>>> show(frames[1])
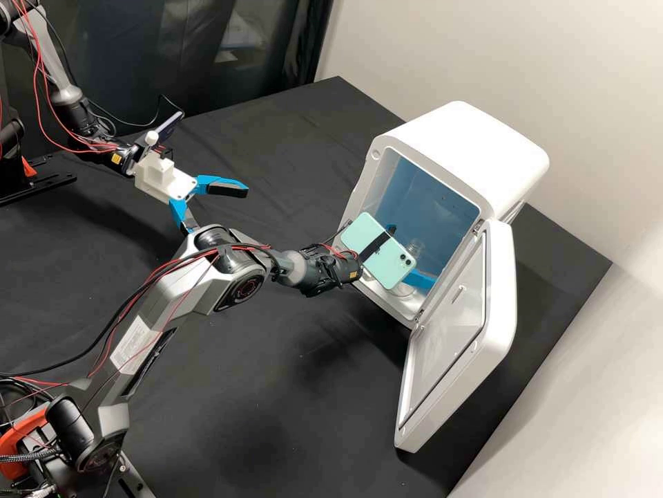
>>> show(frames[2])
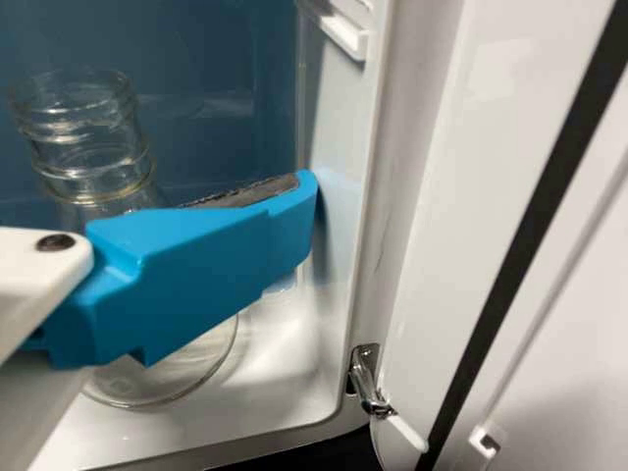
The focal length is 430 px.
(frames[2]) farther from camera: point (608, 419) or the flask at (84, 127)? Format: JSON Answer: {"value": "flask at (84, 127)"}
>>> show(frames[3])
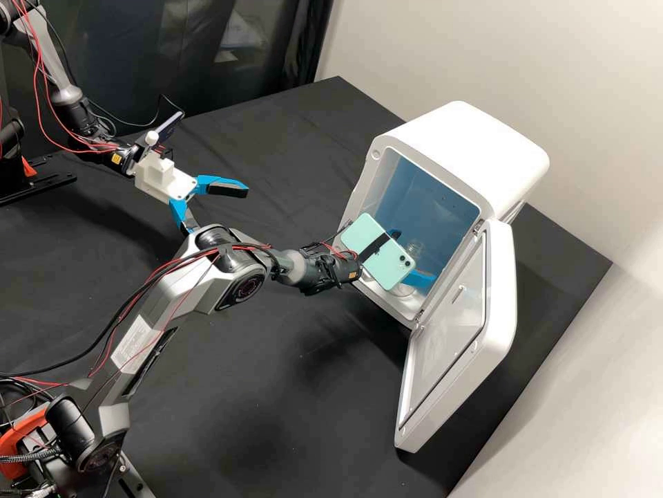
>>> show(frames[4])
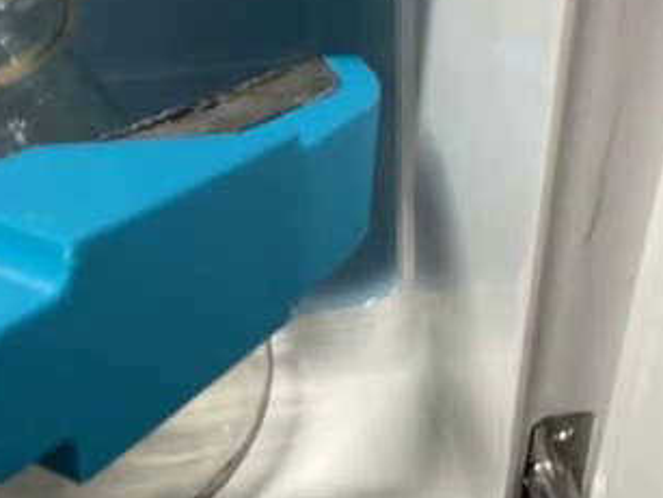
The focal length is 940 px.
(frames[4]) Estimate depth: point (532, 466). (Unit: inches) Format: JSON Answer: {"value_in": 6.9}
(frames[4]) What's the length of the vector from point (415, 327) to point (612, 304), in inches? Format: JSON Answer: {"value_in": 3.8}
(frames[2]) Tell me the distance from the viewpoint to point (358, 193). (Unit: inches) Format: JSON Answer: {"value_in": 5.2}
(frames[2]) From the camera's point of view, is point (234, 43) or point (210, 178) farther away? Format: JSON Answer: {"value": "point (210, 178)"}
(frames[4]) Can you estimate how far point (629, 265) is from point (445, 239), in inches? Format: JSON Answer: {"value_in": 2.4}
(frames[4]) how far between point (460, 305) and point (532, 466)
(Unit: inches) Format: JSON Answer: {"value_in": 1.4}
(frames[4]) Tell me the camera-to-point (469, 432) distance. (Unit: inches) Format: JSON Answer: {"value_in": 7.7}
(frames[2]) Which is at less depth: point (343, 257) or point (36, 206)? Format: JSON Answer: {"value": "point (343, 257)"}
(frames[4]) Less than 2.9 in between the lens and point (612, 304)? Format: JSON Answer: {"value": false}
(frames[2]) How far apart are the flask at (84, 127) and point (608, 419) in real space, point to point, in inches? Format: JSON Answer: {"value_in": 6.3}
